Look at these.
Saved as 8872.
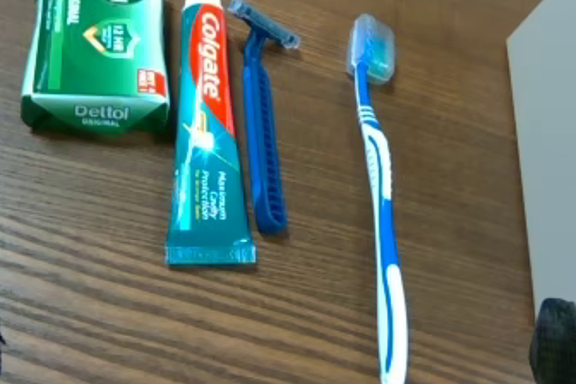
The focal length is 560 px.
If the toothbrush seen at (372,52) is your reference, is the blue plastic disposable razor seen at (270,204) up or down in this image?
down
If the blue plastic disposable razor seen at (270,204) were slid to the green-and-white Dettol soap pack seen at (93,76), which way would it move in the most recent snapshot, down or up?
up
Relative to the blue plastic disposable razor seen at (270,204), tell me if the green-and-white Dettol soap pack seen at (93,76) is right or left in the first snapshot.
left
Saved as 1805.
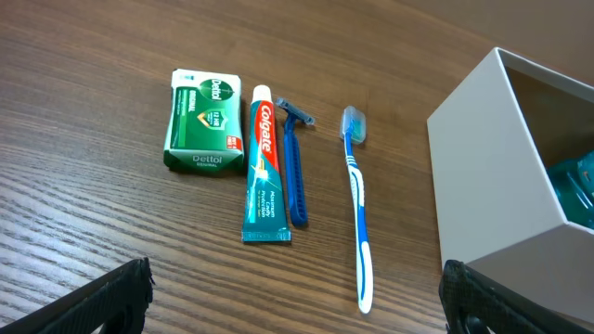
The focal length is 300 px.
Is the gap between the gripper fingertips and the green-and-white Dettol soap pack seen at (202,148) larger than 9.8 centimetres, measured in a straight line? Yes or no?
Yes.
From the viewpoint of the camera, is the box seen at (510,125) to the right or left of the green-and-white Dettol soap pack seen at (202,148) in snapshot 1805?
right
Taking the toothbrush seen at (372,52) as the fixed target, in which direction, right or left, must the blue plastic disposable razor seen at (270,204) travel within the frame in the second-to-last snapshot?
right
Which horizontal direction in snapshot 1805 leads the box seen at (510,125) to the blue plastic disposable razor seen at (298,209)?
left
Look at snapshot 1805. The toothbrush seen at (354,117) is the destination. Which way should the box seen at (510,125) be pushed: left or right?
left
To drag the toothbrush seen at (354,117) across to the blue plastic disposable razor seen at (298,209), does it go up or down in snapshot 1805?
down
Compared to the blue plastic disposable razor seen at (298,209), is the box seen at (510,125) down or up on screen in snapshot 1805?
up
